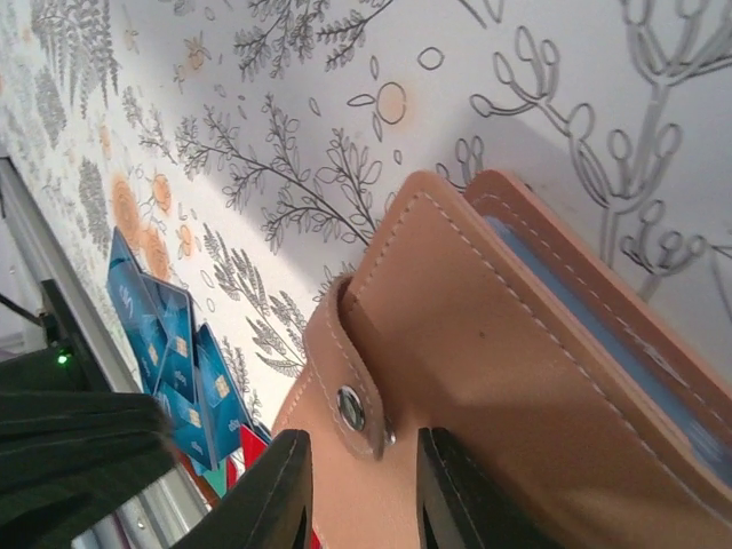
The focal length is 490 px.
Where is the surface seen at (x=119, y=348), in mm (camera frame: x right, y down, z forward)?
(-171, 51, 336)

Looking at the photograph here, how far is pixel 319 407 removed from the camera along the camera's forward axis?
4.60 inches

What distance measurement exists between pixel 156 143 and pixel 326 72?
120mm

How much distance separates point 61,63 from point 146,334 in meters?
0.171

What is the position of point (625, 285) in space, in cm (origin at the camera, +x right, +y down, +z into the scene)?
(4.2, 0.2, 8.0)

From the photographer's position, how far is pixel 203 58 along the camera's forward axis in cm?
16.6

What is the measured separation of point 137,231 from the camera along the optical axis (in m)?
0.252

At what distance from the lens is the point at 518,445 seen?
76 mm

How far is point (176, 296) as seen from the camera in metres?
0.228

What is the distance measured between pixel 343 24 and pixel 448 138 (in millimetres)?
41

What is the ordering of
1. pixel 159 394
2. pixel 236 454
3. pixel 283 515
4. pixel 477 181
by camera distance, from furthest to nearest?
1. pixel 159 394
2. pixel 236 454
3. pixel 477 181
4. pixel 283 515

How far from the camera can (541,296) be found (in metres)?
0.072

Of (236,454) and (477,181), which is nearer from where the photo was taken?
(477,181)

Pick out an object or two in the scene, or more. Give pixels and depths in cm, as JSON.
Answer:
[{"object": "strap", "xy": [332, 378], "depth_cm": 10.5}]

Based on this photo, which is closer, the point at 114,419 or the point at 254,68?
the point at 114,419

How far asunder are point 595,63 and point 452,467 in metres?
0.067

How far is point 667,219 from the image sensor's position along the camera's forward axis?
0.075 metres

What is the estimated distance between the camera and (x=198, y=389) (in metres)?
0.230
